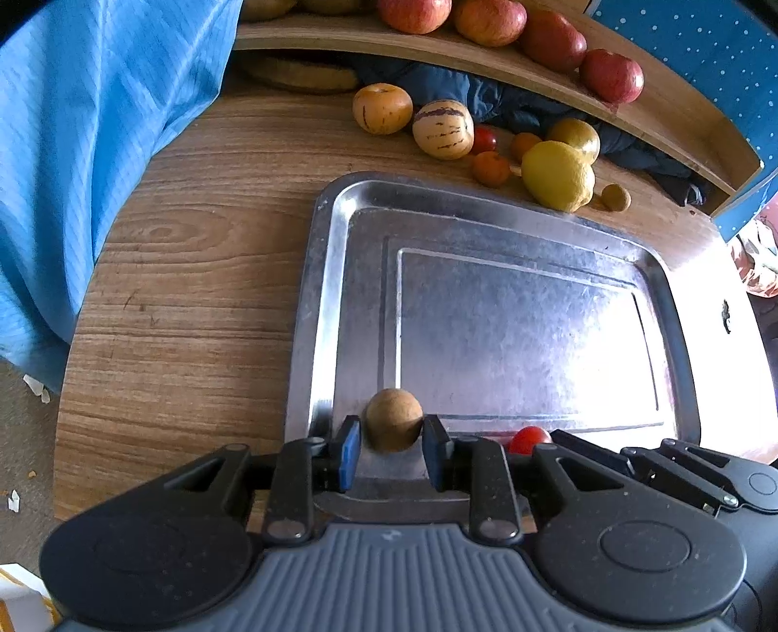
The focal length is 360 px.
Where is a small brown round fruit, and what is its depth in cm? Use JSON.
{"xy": [393, 413], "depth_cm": 14.1}
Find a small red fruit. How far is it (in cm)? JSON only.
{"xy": [536, 433], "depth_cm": 16.5}
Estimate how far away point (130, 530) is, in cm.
4.8
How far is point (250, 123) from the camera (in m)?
0.238
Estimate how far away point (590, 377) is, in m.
0.208
